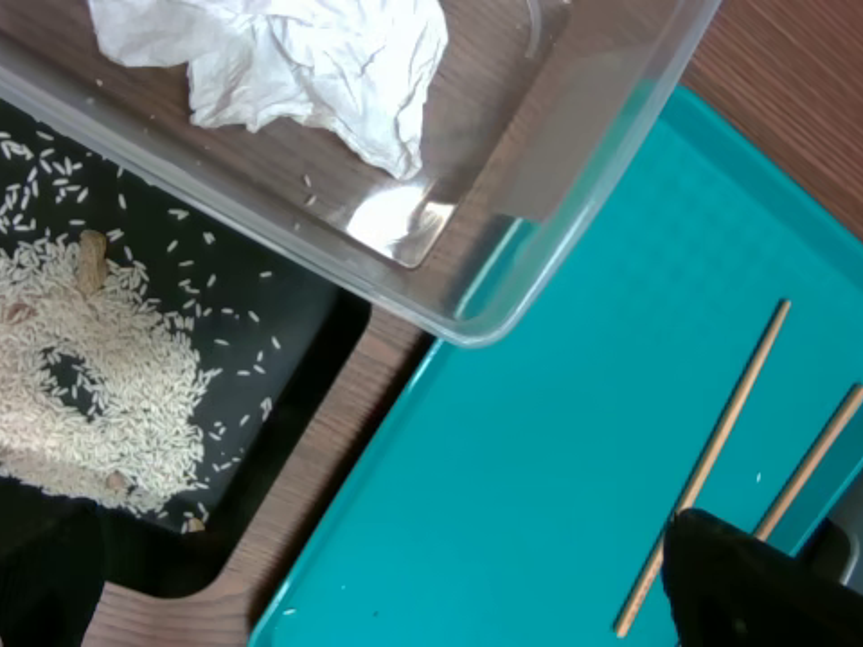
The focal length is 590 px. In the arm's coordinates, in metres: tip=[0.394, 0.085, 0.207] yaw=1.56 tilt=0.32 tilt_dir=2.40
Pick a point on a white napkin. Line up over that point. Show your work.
White napkin: at (317, 62)
Where the gripper would land: (296, 303)
Offset right in the picture ≈ 0.012 m
Offset up in the picture ≈ 0.112 m
Picture right, in the arm's axes = (cos(yaw), sin(yaw)) = (cos(1.56), sin(1.56)) = (0.011, 1.000)
Picture up, in the arm's axes = (-sin(yaw), cos(yaw)) = (-1.000, 0.011)
Move = offset right · picture right + offset up · picture up = 0.012 · (0.011, 1.000) + 0.112 · (-1.000, 0.011) = (-0.112, 0.013) m
New position = tip + move = (0.394, 0.085) + (-0.112, 0.013) = (0.282, 0.098) m
Distance to move = √((-0.112)² + 0.013²) = 0.113 m
Lined up already (within 0.02 m)? 0.113 ≥ 0.02, so no
